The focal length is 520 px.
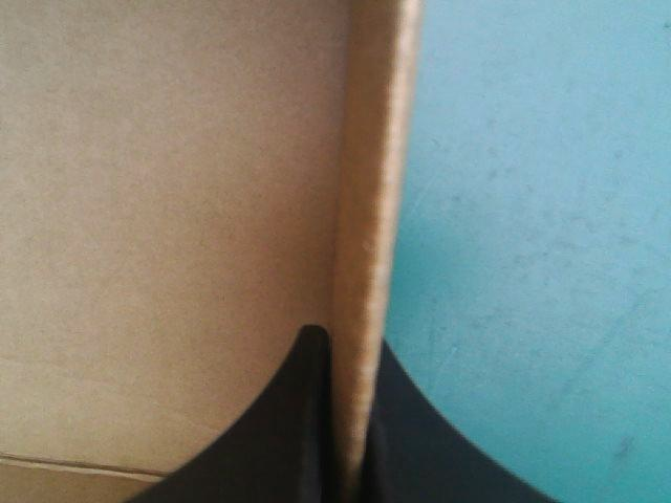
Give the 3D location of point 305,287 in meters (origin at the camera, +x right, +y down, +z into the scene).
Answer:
(-0.009, 0.020, 0.169)

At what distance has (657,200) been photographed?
0.553ft

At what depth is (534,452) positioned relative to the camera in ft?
0.605

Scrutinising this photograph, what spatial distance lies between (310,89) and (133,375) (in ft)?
0.369

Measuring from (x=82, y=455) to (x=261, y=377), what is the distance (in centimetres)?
7.1

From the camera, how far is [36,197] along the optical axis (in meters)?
0.165

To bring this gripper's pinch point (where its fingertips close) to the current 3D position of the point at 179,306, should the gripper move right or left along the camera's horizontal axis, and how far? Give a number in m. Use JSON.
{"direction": "left", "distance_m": 0.052}

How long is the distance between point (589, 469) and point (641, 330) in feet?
0.175

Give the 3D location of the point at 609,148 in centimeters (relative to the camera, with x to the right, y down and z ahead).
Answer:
(8.8, -2.5, 16.6)

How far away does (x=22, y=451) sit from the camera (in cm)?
18.5

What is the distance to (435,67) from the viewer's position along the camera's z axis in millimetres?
164

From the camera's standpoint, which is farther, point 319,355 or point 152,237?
point 152,237

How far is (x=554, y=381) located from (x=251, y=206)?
11.9cm

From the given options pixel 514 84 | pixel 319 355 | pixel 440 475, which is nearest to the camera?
pixel 440 475

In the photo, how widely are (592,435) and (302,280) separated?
11.6 cm

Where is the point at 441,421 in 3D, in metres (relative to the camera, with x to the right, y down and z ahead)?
(0.017, 0.030, 0.081)

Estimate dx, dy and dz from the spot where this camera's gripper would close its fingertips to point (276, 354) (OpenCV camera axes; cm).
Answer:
(-2.1, 1.1, 5.2)

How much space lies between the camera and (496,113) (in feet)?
0.543

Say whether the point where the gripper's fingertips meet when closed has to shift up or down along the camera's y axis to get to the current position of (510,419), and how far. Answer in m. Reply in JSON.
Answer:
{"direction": "down", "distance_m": 0.035}

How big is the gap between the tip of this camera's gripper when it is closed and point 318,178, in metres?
0.062

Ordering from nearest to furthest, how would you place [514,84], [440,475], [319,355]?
[440,475] → [319,355] → [514,84]

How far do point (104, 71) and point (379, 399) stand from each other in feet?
0.421

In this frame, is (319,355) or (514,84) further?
(514,84)

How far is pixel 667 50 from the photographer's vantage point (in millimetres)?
161

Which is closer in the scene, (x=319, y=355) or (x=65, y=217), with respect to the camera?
(x=319, y=355)

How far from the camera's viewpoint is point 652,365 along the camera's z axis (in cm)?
17.8

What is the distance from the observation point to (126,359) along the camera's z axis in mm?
176
